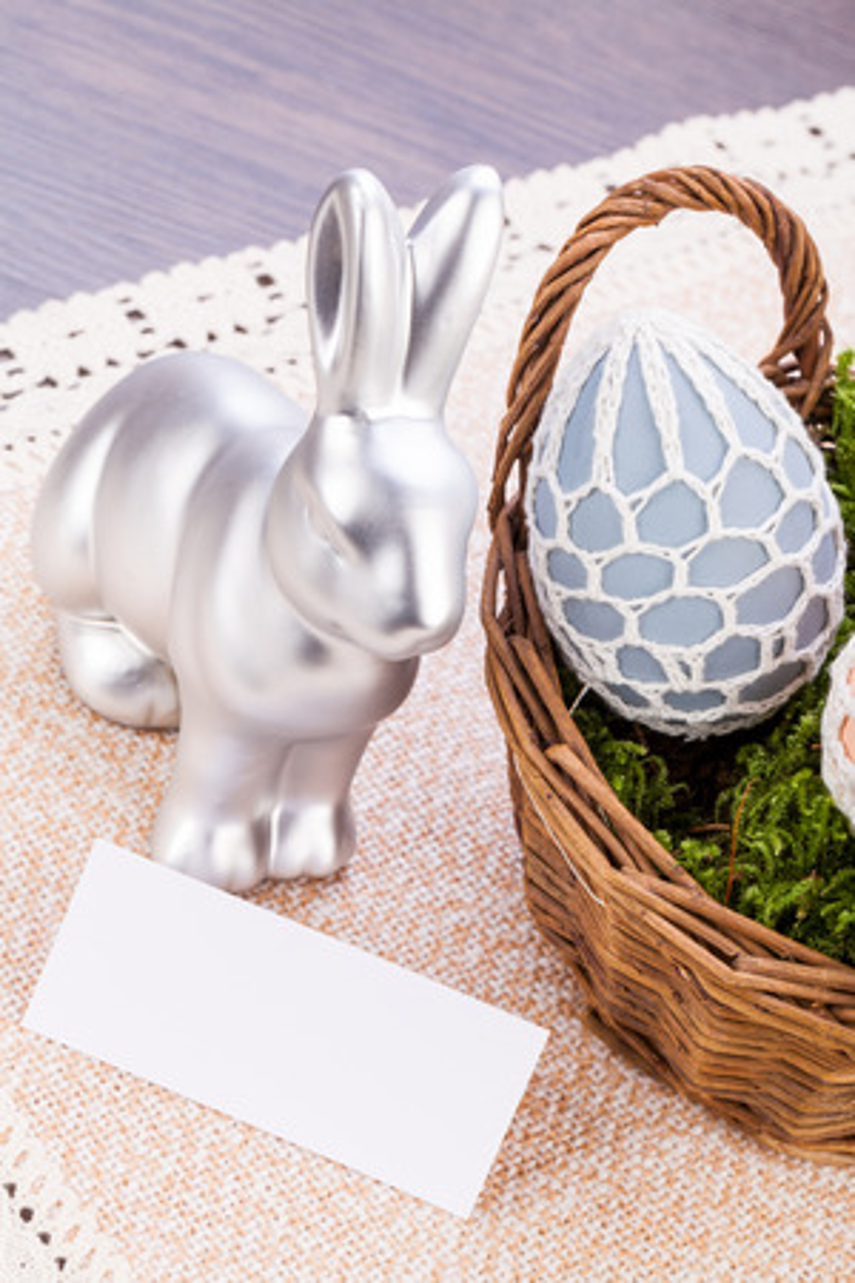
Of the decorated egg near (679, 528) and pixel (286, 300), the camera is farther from pixel (286, 300).
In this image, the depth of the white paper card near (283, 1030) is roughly 0.474 m.
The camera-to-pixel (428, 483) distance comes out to 0.426 m.
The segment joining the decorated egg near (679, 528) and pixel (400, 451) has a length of 0.050 m.
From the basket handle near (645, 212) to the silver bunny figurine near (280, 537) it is 0.079 m.
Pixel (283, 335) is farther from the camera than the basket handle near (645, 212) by 0.142 m.
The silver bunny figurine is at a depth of 0.438 m.
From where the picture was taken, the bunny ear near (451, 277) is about 0.426 m away.
